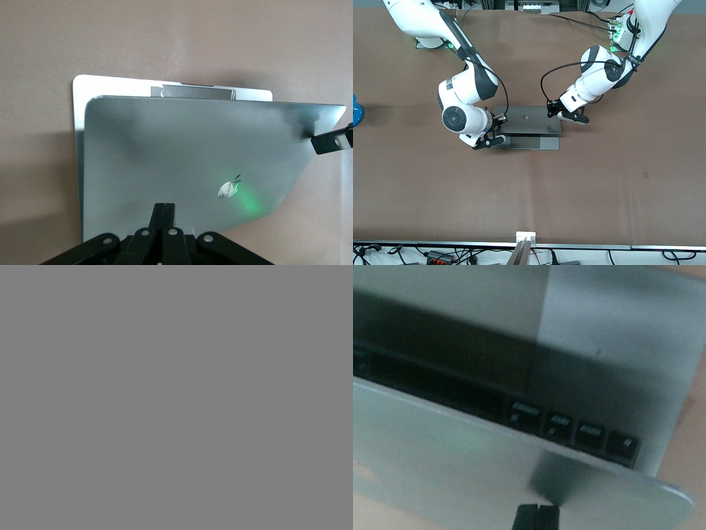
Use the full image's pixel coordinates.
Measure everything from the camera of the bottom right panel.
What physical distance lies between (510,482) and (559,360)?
0.08 m

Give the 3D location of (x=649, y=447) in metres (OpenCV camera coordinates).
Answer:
(0.066, 0.028, 0.235)

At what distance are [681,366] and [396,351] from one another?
16.3cm

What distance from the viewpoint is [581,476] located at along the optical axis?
0.15m

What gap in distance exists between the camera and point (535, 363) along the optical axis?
235 mm

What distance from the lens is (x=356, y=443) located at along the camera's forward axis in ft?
0.65

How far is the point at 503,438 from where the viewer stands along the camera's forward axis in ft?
0.49

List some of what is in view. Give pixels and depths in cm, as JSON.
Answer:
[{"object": "lid", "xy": [432, 453], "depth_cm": 17.8}]

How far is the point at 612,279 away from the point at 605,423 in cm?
7.8

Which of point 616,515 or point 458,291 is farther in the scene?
point 458,291

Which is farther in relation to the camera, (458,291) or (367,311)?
(367,311)

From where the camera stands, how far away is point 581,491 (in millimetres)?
154

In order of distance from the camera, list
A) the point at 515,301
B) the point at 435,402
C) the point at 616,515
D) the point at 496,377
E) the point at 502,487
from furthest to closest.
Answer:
the point at 435,402 → the point at 496,377 → the point at 515,301 → the point at 502,487 → the point at 616,515

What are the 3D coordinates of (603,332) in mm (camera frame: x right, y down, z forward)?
(38, -33, 215)

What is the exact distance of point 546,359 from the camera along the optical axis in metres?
0.23

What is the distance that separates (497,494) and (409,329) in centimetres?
11.9

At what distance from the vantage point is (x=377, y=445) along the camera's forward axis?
7.59 inches

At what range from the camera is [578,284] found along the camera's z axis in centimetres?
20.9
